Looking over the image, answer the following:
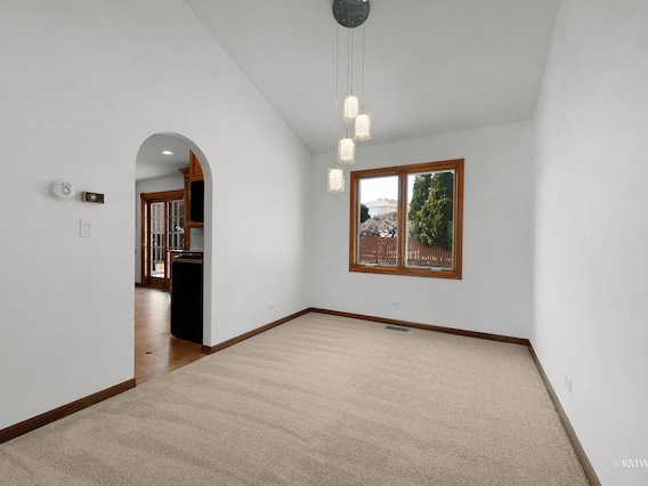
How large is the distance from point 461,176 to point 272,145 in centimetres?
248

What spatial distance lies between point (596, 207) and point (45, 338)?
11.0 feet

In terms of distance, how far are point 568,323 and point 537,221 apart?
58.8 inches

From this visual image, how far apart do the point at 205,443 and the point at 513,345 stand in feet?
11.6

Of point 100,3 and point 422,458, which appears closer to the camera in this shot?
point 422,458

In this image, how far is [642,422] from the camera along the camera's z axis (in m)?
1.25

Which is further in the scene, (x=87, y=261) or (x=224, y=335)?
(x=224, y=335)

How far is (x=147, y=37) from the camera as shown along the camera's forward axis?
2.68 meters

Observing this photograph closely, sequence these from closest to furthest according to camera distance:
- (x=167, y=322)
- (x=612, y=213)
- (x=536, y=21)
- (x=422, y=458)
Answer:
(x=612, y=213), (x=422, y=458), (x=536, y=21), (x=167, y=322)

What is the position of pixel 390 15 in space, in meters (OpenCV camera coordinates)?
(0.58, -2.01, 2.91)

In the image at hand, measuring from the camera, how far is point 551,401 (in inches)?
101

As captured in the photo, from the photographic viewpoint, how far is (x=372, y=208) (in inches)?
195

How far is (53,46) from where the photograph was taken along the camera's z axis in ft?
6.78

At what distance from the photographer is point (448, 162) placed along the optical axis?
4.31 m

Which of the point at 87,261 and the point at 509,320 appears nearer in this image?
the point at 87,261

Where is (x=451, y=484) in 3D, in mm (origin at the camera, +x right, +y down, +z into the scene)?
(634, 1210, 1659)

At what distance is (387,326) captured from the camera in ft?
14.9

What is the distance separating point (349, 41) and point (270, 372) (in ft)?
10.7

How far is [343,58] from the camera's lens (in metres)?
3.42

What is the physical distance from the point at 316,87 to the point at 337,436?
3551 mm

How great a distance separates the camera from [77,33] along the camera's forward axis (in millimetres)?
2193

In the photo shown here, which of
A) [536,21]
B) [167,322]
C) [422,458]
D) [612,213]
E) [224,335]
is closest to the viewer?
[612,213]

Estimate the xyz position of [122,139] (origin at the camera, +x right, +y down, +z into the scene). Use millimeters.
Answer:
(-1581, -808, 2482)
